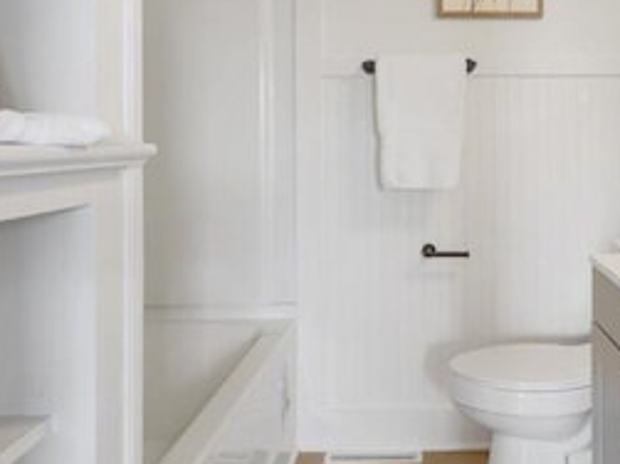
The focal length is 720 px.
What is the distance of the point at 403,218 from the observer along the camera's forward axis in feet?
8.31

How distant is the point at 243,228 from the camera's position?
2626 mm

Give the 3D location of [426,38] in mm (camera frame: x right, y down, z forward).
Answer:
(413, -683, 2453)

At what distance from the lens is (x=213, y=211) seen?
2.64m

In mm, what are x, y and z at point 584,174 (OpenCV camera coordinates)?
(973, -204, 2434)

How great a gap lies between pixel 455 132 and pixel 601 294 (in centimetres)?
94

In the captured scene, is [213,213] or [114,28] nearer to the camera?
[114,28]

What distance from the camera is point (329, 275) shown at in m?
2.60

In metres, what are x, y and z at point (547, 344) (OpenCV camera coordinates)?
(0.78, 0.37, 2.33)

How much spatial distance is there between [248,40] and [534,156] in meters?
1.09

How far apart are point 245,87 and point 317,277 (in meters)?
0.72

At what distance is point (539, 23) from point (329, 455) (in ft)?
5.49

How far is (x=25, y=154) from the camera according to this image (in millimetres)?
746

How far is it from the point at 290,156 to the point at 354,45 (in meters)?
0.45

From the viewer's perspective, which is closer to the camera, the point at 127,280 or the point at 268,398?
the point at 127,280

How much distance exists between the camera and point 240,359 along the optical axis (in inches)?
95.0

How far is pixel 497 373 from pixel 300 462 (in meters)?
0.89

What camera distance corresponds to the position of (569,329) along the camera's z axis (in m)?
2.48

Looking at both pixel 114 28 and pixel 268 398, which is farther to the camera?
pixel 268 398

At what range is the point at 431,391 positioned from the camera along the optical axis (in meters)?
2.57

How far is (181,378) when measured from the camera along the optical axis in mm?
2452
